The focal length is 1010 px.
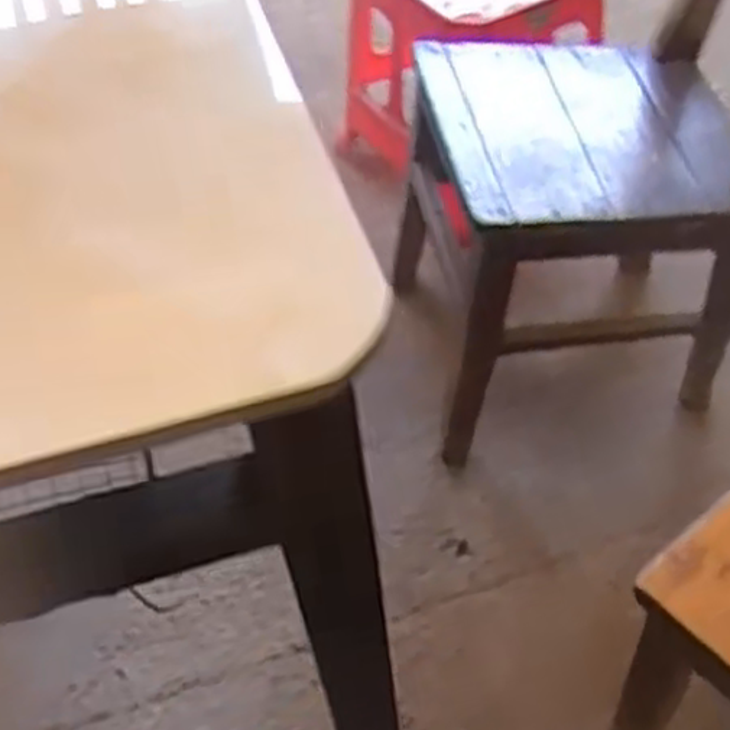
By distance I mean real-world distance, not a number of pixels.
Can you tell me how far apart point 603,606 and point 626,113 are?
0.545 m

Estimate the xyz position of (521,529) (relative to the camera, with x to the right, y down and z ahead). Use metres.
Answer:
(0.171, 0.179, 1.082)

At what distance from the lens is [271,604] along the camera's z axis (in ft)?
3.428

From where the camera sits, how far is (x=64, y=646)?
3.359ft

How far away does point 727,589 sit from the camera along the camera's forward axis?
0.600 metres

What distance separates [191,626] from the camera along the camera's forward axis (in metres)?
1.035

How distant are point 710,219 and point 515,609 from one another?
44.1cm

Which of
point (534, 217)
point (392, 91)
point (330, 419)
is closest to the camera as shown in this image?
point (330, 419)

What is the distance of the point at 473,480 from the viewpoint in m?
1.128

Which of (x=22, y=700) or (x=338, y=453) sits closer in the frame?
(x=338, y=453)

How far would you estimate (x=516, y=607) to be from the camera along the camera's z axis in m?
1.030

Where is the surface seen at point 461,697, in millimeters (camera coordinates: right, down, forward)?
(96, 327, 979)

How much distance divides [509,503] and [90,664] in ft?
1.515

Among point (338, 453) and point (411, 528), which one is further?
point (411, 528)

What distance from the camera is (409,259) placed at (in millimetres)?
1309

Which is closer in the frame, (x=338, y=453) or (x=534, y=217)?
(x=338, y=453)

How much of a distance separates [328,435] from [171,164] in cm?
28.8

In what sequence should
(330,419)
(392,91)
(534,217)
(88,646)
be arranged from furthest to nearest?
(392,91) → (88,646) → (534,217) → (330,419)

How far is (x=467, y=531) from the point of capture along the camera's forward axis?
109.4 cm

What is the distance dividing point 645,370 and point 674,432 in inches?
3.34

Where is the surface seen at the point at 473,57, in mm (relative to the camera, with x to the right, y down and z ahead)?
(119, -333, 1092)

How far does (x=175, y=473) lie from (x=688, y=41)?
2.750ft

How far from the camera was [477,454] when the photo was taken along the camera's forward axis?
114.5cm
